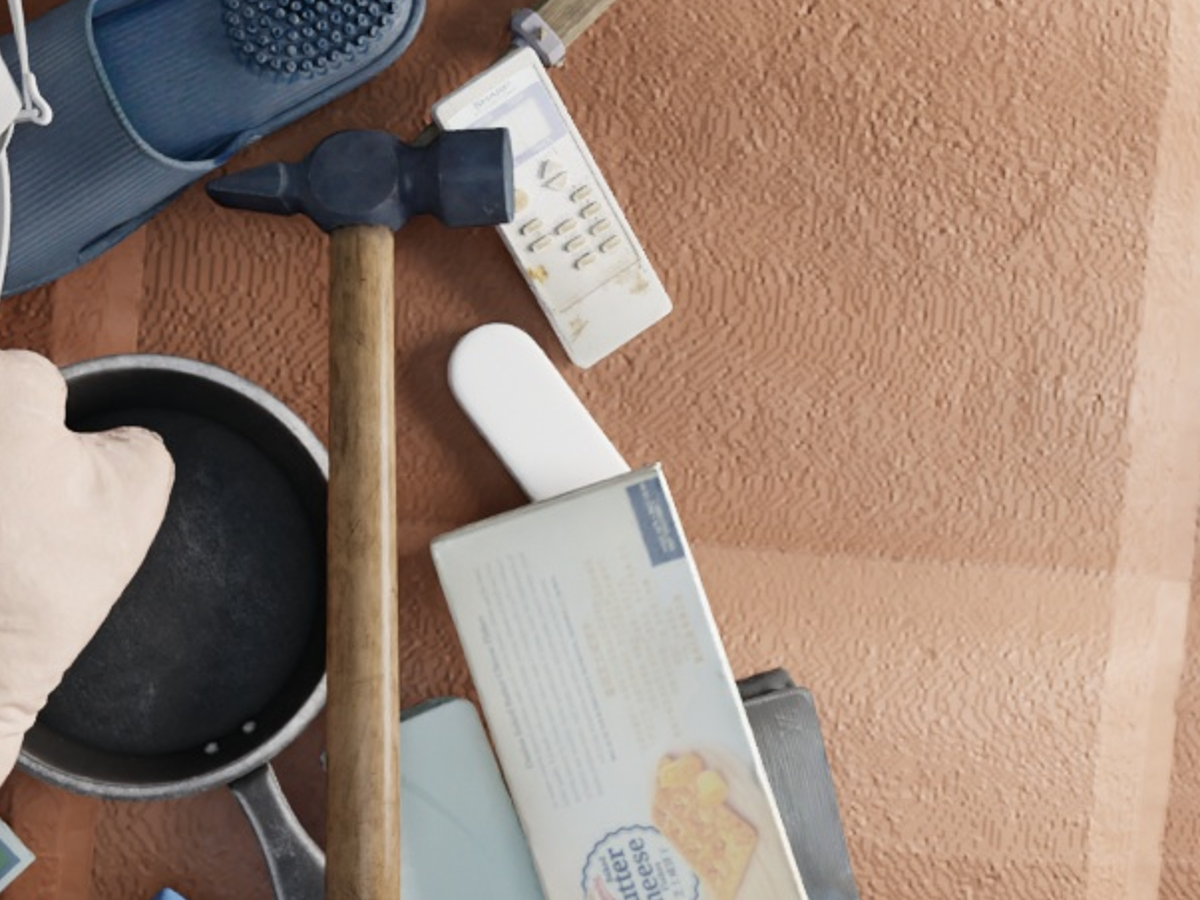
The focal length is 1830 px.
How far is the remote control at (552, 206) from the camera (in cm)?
79.8
